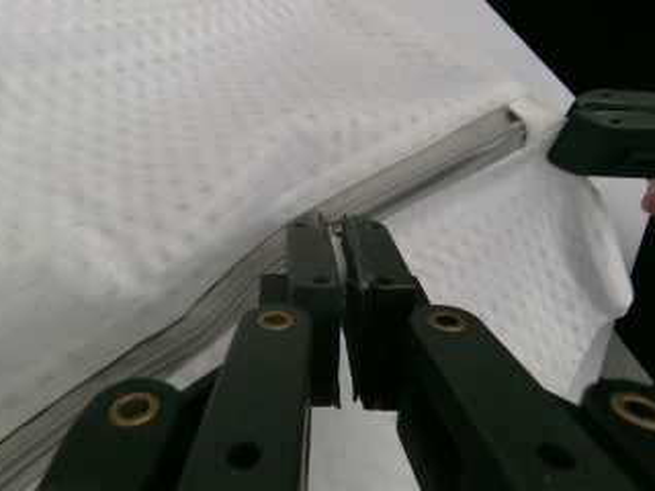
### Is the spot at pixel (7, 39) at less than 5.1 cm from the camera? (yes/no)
No

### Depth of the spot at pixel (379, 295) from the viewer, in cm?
Looks like 7.7 cm.

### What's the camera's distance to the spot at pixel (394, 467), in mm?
126 mm, roughly.

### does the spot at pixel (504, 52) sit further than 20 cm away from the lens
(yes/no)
Yes

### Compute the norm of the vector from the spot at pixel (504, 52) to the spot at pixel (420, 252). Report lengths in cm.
I get 23.4 cm.

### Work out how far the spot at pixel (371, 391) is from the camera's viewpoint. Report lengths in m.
0.081 m.

